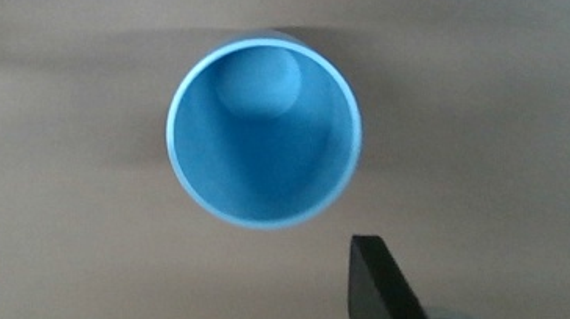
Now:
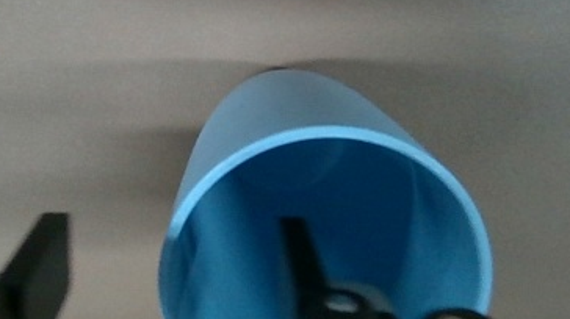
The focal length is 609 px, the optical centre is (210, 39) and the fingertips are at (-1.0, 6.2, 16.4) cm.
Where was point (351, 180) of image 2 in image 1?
[302, 109]
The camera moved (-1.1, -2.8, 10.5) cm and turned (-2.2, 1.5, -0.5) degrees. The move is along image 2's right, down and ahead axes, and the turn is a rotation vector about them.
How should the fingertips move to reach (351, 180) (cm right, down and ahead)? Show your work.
In image 1: (302, 109)
Lens distortion: small
Corrected for the turn = (302, 109) rotated by (2.2, -1.5, 0.5) degrees = (285, 86)
Disparity in y = 86 - 180 = -94 px
Pixels from centre = 86 - 39 = 47 px
Depth = (focal length · move down - pixels from centre · move ahead) / disparity = (609 · (-2.8) - 47 · 10.5) / (-94) = (-1705.2 - 493.5) / (-94) = -2198.7 / (-94) = 23.4 cm
Right of the camera = (x - centre x) · depth / focal length = (351 - 210) · 23.4 / 609 = 5.4 cm
Down from the camera = (y - centre y) · depth / focal length = (180 - 39) · 23.4 / 609 = 5.4 cm
Offset = (right, down, depth) - fingertips = (5.4, 5.4, 23.4) - (-1.0, 6.2, 16.4) = (6.4, -0.8, 7.0) cm
Between the fingers? no
